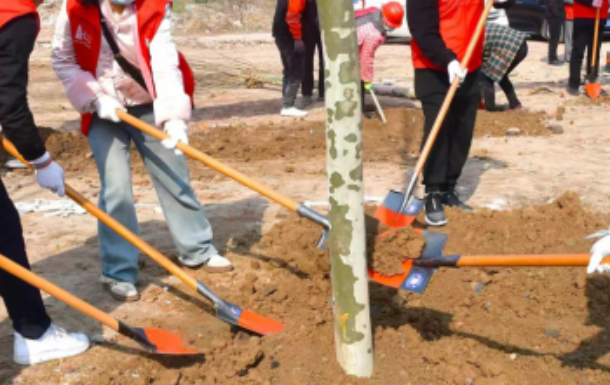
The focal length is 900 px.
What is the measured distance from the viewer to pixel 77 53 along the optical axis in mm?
4733

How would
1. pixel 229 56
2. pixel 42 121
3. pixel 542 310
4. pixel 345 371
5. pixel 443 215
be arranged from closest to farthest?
1. pixel 345 371
2. pixel 542 310
3. pixel 443 215
4. pixel 42 121
5. pixel 229 56

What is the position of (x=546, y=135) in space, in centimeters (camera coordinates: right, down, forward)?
(243, -58, 902)

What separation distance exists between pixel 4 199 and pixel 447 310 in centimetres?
216

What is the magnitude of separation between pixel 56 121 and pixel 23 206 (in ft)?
12.0

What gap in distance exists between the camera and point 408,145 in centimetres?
854

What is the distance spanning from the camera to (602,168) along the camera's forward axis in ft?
24.7

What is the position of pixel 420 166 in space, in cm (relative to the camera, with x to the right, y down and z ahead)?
(70, -16, 546)

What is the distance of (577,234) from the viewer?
5542 millimetres

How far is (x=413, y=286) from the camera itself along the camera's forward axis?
12.4 ft

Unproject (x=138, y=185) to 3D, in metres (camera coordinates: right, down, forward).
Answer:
(-1.32, -0.06, 7.23)

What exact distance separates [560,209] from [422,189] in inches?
41.3

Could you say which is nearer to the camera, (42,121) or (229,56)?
(42,121)

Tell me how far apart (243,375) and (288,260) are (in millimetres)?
1492

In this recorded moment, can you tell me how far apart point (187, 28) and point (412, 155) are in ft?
58.1

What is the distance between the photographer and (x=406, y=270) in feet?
12.7

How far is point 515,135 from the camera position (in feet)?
29.5

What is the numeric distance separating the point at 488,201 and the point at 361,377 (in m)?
3.34

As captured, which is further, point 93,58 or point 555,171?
point 555,171

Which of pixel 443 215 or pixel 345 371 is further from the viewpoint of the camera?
pixel 443 215

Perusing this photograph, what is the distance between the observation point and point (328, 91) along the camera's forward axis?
3263mm

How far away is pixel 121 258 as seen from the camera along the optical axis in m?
4.83

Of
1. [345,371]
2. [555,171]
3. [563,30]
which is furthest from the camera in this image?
[563,30]
